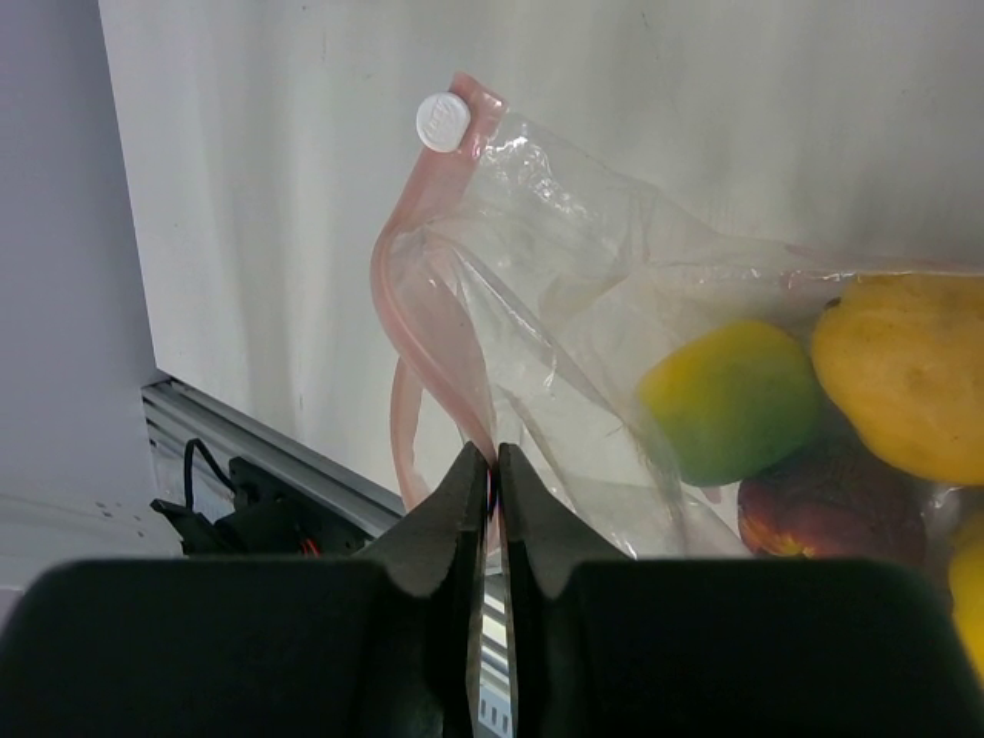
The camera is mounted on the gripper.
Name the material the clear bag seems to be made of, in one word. Plastic
The green-yellow fruit located at x=731, y=402 width? Roughly is fine. 3 in
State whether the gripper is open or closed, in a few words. Closed, or very nearly so.
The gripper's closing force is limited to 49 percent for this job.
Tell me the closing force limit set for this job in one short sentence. The closing force limit is 49 percent.
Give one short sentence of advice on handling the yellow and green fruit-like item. Grip it gently so its surface doesn't get bruised or dented.
